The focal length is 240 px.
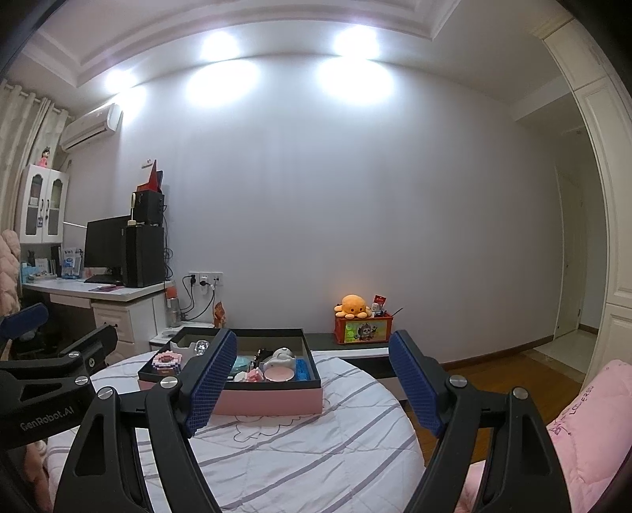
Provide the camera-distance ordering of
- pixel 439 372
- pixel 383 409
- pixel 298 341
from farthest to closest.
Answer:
pixel 298 341, pixel 383 409, pixel 439 372

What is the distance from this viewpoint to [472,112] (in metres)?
1.51

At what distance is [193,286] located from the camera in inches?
59.00

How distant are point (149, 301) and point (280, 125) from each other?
1.42 meters

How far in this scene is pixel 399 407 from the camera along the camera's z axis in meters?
0.32

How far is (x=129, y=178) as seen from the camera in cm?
141.2

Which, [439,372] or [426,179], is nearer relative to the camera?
[439,372]

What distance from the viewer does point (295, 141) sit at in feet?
4.85

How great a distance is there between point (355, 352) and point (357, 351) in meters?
0.02

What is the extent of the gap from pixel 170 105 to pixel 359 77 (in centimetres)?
153.4

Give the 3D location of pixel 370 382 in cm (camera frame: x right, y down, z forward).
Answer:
(10.6, 20.3, 39.8)

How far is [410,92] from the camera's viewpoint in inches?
58.31

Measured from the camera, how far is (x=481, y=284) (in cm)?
163.0

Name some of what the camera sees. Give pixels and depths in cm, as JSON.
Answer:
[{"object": "round pink case", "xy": [279, 373], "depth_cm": 33.7}, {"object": "striped white cloth", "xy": [300, 454], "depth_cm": 22.5}]

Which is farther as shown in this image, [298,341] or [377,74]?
[377,74]

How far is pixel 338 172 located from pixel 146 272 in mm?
1369

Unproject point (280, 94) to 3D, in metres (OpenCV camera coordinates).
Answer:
(-0.229, -1.295, 1.437)

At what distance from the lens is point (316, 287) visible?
61.27 inches
